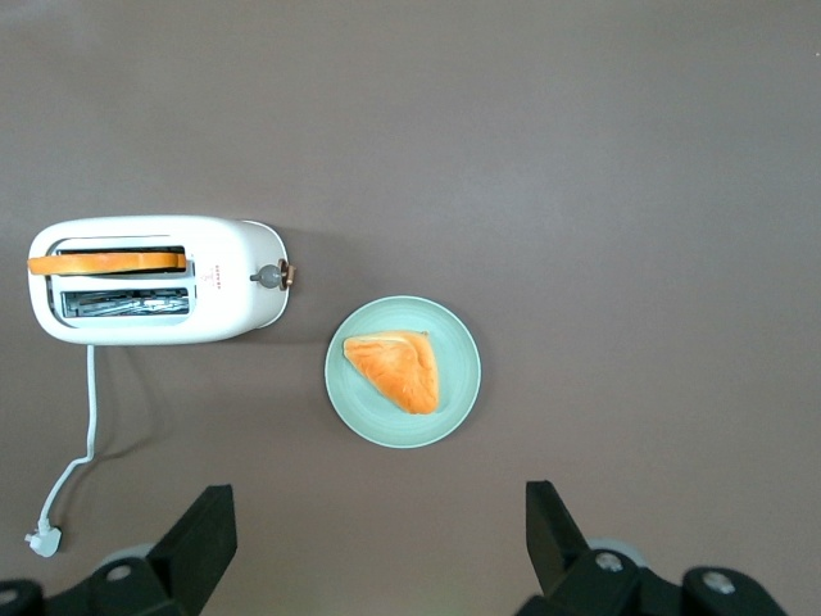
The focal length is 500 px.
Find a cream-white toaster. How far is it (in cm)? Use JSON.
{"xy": [116, 279], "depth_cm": 48.1}
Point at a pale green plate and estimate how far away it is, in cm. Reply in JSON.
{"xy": [368, 413], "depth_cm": 65.3}
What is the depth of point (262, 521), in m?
0.679
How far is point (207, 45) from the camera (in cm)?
61.8
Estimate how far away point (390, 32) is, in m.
0.617
